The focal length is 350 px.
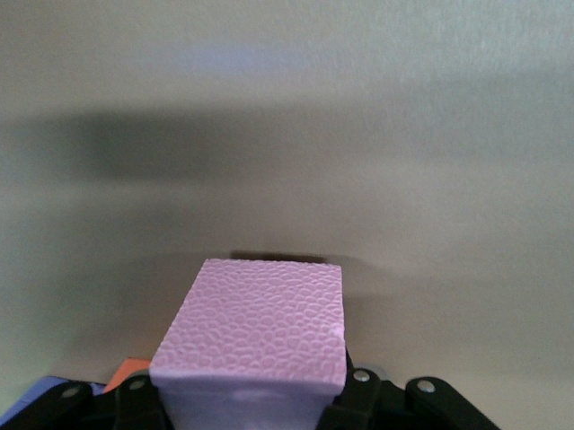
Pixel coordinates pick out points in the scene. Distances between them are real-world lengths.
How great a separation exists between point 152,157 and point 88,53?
0.159ft

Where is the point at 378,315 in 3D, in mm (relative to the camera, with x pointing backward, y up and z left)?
(-170, -50, -45)

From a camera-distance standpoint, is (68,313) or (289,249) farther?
(68,313)

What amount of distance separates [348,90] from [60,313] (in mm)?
197

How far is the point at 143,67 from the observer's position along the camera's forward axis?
143 millimetres

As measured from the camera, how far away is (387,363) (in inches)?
7.09

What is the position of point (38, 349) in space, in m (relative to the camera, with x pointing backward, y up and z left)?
(-0.212, -0.083, 0.153)

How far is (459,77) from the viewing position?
129 mm

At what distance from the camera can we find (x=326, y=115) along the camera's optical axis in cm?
14.0

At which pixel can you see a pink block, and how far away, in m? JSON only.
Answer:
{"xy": [255, 337], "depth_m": 0.113}

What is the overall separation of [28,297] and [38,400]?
12.0cm

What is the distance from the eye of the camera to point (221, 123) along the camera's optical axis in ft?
0.482

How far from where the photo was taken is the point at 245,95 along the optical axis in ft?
0.465

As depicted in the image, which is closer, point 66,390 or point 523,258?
point 66,390

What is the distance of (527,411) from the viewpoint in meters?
0.180

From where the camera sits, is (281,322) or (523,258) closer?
(281,322)

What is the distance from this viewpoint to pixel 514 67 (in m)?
0.125

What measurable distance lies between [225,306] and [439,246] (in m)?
0.096
